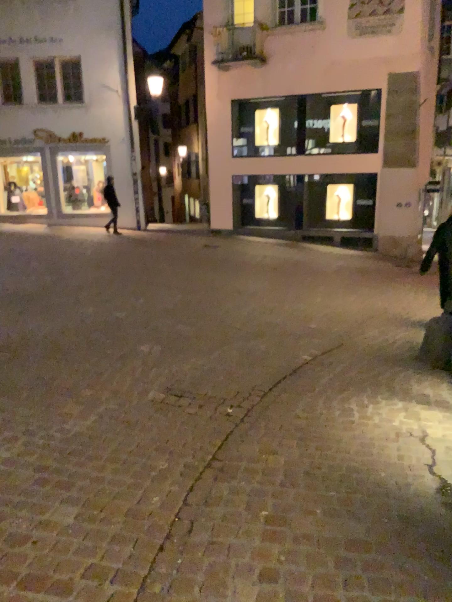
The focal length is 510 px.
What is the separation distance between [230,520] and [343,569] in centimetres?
51

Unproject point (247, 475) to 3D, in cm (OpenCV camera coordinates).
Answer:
(11, 89, 248)

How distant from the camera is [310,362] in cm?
443

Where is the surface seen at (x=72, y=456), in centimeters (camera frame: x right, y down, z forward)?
(-78, 83, 258)

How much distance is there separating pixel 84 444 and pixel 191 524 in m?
0.88

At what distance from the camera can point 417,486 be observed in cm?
236

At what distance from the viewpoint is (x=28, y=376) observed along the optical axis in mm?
3689

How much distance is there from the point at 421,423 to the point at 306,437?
765mm

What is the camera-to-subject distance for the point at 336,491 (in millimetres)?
2320

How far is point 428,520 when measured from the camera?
2.10 metres

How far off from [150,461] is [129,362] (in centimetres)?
161

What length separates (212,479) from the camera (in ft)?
7.99

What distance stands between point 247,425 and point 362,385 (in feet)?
3.86

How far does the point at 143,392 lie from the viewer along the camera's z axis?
3.51 metres

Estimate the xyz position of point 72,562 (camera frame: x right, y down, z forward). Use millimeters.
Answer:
(-555, 978, 1843)

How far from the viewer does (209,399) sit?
11.4 ft

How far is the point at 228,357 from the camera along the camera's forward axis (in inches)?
174
